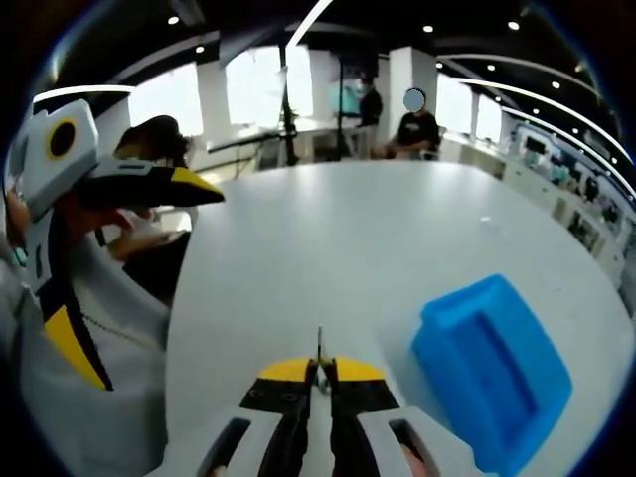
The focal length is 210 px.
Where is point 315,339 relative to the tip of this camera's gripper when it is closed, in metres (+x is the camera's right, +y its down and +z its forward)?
(-0.009, 0.022, 0.070)

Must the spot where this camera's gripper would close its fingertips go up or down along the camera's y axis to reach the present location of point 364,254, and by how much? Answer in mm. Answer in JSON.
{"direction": "up", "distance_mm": 60}

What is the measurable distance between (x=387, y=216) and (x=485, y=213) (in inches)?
11.46

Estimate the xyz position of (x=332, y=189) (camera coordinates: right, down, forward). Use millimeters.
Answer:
(28, -151, 478)

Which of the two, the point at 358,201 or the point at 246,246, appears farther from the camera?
the point at 358,201

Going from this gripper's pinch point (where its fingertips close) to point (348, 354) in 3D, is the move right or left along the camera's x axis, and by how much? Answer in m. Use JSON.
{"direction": "right", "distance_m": 0.022}

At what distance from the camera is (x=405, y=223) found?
1.171ft

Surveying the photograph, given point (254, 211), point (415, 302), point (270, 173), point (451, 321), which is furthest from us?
point (270, 173)

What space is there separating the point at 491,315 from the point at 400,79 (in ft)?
12.12

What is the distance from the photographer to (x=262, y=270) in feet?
0.89

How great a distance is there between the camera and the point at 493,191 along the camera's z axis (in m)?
0.54

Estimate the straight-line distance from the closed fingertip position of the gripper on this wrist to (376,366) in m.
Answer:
0.08

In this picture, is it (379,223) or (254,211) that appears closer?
(379,223)

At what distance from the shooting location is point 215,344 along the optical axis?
0.611ft

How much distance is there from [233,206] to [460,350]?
475 millimetres

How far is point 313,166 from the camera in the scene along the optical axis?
0.64 meters

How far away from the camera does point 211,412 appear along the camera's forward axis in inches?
5.06

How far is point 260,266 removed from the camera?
277mm

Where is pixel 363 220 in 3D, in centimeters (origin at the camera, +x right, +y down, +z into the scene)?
(7.5, -5.9, 36.5)

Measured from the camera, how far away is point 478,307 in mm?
193

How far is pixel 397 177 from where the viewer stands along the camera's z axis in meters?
0.55

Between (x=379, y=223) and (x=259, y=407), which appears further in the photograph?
(x=379, y=223)

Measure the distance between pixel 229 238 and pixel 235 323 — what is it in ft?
0.56

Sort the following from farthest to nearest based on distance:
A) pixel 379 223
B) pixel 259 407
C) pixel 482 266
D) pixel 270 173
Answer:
1. pixel 270 173
2. pixel 379 223
3. pixel 482 266
4. pixel 259 407

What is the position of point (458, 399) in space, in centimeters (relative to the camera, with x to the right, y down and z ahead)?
(11.0, 11.6, 11.1)

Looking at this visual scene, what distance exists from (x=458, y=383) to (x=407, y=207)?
0.36 meters

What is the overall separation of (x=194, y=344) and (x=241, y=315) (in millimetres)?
66
